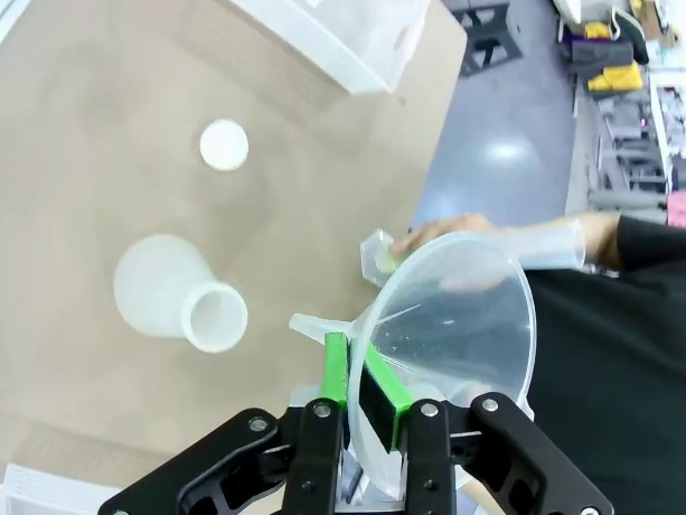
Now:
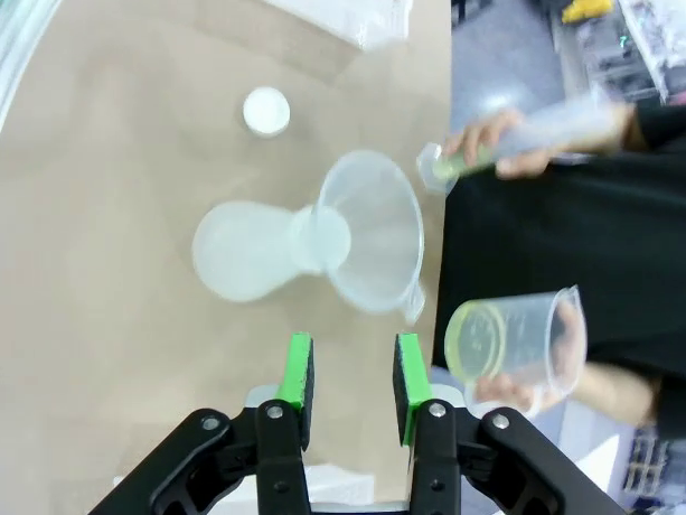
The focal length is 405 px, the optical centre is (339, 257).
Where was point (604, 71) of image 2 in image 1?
[616, 149]
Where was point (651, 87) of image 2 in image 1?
[659, 176]
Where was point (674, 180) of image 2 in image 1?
[636, 315]
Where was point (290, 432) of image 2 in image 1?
on the gripper
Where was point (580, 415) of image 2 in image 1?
hidden
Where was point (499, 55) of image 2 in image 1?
[515, 108]
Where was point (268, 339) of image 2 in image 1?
[175, 374]
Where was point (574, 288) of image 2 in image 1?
hidden
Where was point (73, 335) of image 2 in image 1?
out of view
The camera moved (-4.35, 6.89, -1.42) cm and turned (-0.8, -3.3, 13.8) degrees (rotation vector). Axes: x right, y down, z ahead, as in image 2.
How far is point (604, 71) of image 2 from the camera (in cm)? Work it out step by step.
Match in image 1: (616, 149)
Lens distortion: too large to triangulate
Estimated depth ≈ 394.4 cm
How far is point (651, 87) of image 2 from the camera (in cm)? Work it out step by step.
Match in image 1: (659, 176)
Lens distortion: too large to triangulate
Estimated depth ≈ 364.1 cm
